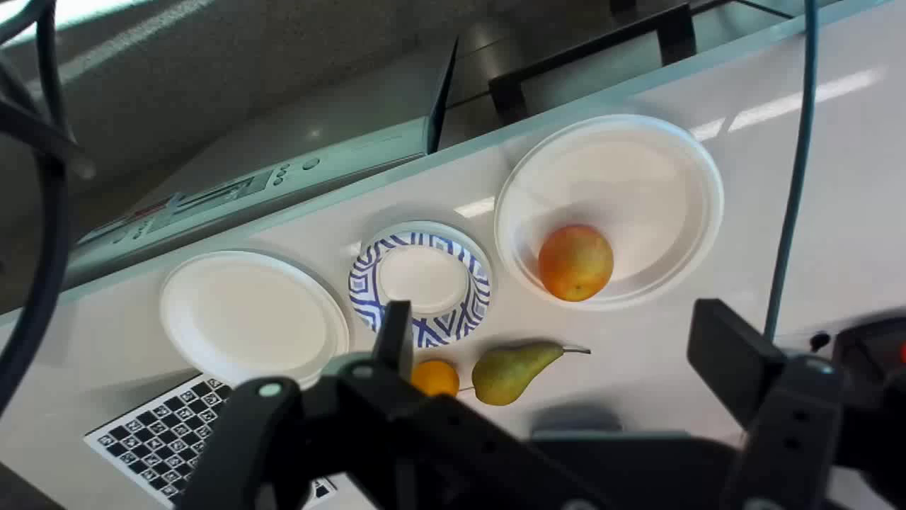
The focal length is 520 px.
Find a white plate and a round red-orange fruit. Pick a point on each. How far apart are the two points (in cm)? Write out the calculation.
White plate: pixel (637, 191), depth ≈ 51.4 cm
Round red-orange fruit: pixel (575, 263), depth ≈ 50.1 cm
Difference in the image plane ≈ 9.5 cm
Depth difference = 51.4 − 50.1 = 1.3 cm
Distance = √(difference in the image plane² + depth difference²) = √(9.5² + 1.3²) = 9.6 cm
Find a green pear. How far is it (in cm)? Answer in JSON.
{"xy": [513, 372], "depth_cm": 60.8}
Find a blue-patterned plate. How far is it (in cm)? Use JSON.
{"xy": [425, 279], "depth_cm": 58.7}
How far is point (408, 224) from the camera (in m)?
0.550
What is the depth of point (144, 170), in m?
1.429
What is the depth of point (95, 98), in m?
1.319
